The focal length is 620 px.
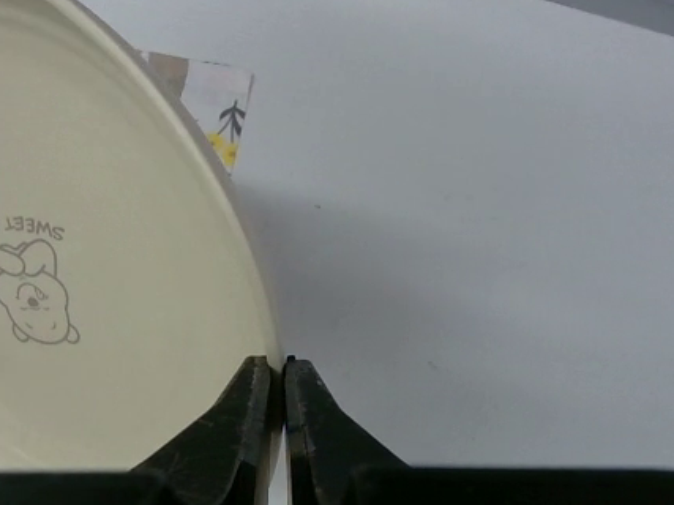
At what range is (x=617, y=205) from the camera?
1.327 feet

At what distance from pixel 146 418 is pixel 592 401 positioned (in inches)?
11.95

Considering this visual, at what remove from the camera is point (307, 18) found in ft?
1.302

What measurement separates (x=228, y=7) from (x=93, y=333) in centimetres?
27.6

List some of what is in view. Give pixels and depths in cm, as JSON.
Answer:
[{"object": "cream plate", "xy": [14, 223], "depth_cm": 17.7}]

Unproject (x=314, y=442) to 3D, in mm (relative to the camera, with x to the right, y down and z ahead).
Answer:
(-3, 28, 89)

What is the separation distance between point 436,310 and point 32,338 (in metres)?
0.256

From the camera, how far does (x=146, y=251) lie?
170 millimetres

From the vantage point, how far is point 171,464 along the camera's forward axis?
3.12 inches

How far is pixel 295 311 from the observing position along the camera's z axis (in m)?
0.383

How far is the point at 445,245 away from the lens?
39.4cm

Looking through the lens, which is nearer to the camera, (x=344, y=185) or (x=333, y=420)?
(x=333, y=420)

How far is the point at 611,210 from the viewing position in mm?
404

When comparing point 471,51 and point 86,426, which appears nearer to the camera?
point 86,426

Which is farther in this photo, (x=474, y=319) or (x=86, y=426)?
(x=474, y=319)

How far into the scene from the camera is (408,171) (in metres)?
0.395

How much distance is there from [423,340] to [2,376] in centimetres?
25.4

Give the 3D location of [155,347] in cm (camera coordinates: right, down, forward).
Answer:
(-5.3, 2.8, 17.8)
